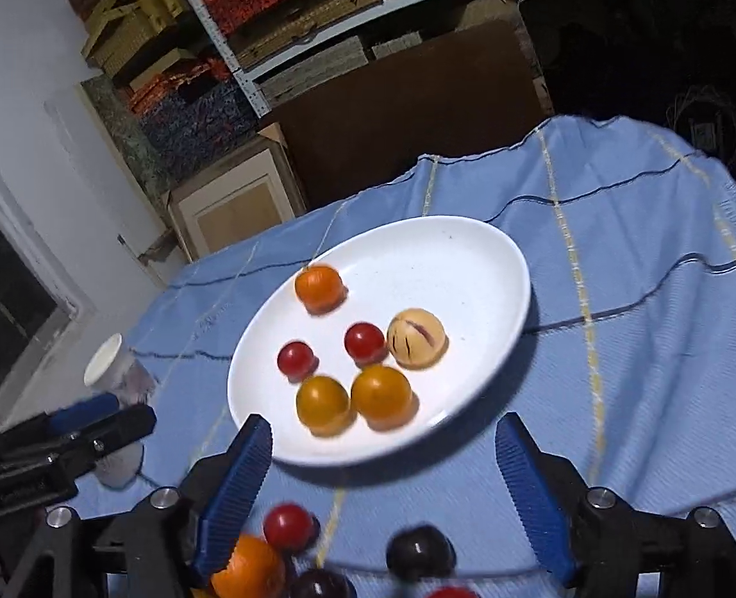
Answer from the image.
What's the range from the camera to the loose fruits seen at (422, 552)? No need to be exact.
about 6 in
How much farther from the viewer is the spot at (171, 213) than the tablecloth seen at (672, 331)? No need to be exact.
about 53 in
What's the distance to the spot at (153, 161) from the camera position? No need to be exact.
about 60 in
